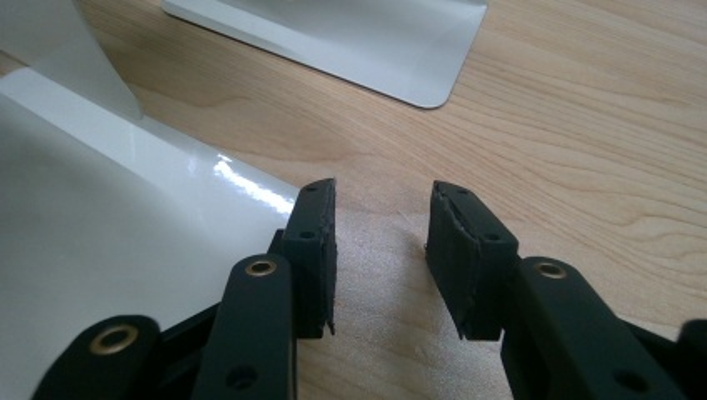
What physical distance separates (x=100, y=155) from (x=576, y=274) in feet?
0.464

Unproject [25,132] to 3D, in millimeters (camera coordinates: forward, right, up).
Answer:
(124, -113, 24)

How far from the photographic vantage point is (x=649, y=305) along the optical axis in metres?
0.110

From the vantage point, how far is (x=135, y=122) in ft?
0.425

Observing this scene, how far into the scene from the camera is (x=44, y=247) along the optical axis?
0.104 metres

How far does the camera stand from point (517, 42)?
0.563 ft

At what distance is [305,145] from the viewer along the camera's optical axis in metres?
0.130

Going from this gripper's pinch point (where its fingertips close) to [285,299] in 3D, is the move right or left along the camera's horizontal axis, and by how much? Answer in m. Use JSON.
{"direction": "left", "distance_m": 0.020}

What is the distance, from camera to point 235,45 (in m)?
0.154

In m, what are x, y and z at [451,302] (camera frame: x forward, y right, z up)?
(0.083, 0.023, -0.023)

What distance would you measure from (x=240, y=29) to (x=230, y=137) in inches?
2.41

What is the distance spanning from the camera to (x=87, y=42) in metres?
0.149

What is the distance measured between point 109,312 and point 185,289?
0.78 inches

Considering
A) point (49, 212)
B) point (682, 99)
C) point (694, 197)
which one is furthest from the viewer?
point (682, 99)

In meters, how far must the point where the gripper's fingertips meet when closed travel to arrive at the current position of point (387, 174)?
0.023

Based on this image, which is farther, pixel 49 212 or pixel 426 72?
pixel 426 72

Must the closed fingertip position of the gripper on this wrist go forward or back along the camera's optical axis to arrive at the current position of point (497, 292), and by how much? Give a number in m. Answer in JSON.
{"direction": "back", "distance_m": 0.039}

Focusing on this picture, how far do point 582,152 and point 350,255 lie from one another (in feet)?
0.330

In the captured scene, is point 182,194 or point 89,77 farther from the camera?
point 89,77

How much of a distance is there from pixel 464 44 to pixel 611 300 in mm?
121

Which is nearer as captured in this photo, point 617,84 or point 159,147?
point 159,147

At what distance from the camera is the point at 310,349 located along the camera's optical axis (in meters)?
0.096

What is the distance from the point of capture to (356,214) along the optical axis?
11.8cm

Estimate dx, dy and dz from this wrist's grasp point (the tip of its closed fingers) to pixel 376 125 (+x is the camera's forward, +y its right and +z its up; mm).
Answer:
(25, 0, 37)

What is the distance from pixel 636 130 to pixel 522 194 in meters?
0.066

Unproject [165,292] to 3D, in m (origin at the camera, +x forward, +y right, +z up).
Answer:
(0.100, -0.052, -0.025)

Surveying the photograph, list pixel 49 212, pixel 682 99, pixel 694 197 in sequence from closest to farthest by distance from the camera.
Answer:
pixel 49 212, pixel 694 197, pixel 682 99
